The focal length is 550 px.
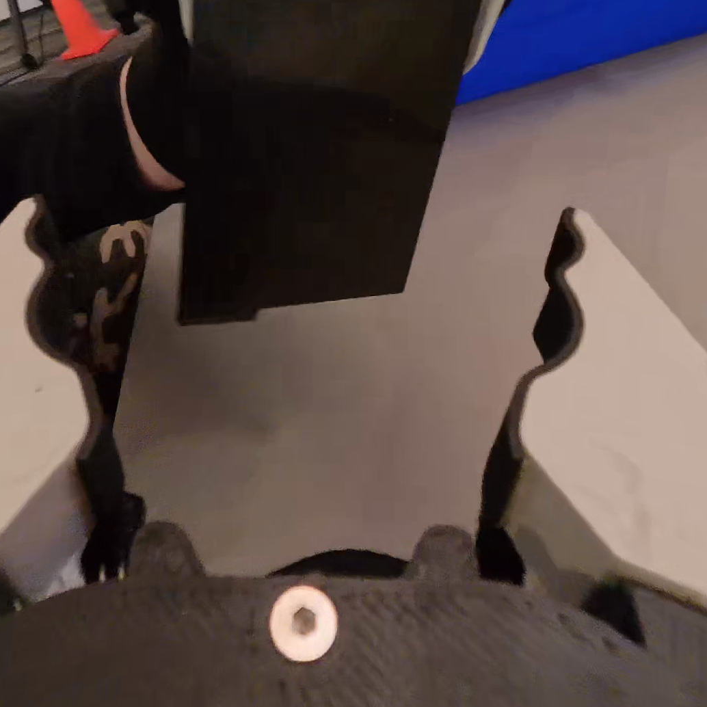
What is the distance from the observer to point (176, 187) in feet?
1.033

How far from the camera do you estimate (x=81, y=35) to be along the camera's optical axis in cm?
298.4

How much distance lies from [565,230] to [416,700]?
93 mm

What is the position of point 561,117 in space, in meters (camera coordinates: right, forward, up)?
(0.143, 0.373, 0.168)

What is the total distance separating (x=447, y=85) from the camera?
0.470 feet

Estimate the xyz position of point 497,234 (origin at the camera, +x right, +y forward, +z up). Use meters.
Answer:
(0.082, 0.323, 0.074)

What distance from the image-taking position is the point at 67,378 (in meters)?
0.077

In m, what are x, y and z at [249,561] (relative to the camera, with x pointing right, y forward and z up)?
(-0.045, 0.246, -0.081)

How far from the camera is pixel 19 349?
0.080 metres

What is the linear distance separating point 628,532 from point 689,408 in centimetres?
2.4

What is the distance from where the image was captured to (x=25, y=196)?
1.047 feet

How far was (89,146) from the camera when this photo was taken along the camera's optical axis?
0.292 meters

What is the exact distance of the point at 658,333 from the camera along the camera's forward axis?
0.308 feet

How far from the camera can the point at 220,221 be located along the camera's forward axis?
0.490 ft

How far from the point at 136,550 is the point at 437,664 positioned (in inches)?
1.24
